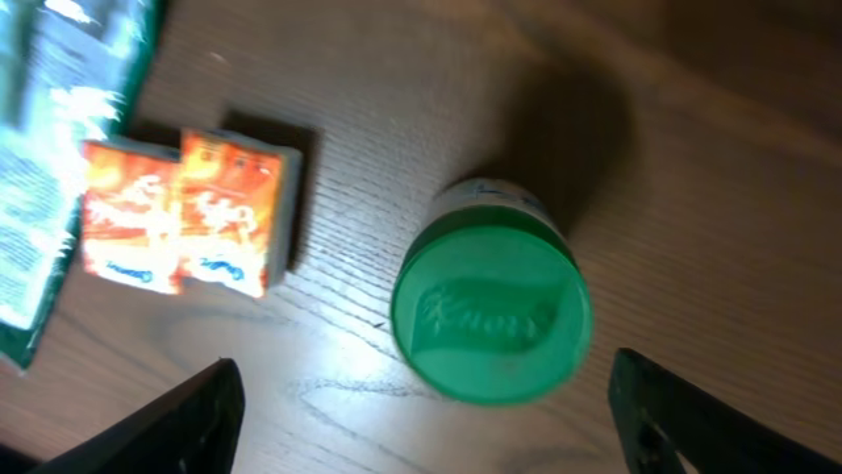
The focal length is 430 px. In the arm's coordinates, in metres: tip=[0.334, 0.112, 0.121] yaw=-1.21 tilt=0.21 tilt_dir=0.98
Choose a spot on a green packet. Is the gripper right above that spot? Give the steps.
Green packet: pixel (76, 48)
Going straight down, the gripper lands at: (433, 314)
Error right in the picture ≈ -0.182 m
Error up in the picture ≈ 0.092 m
Picture right, in the arm's axes = (cos(yaw), sin(yaw)) = (cos(-1.21), sin(-1.21)) = (0.353, -0.936)
Picture up, in the arm's axes = (-sin(yaw), cos(yaw)) = (0.936, 0.353)
Move = error right × picture right + error up × picture up = -0.182 × (0.353, -0.936) + 0.092 × (0.936, 0.353) = (0.022, 0.203) m
Goal = tip + move = (0.334, 0.112) + (0.022, 0.203) = (0.356, 0.315) m
Length of the move = √(0.022² + 0.203²) = 0.204 m
Lined up (within 0.02 m)? 0.204 ≥ 0.02, so no
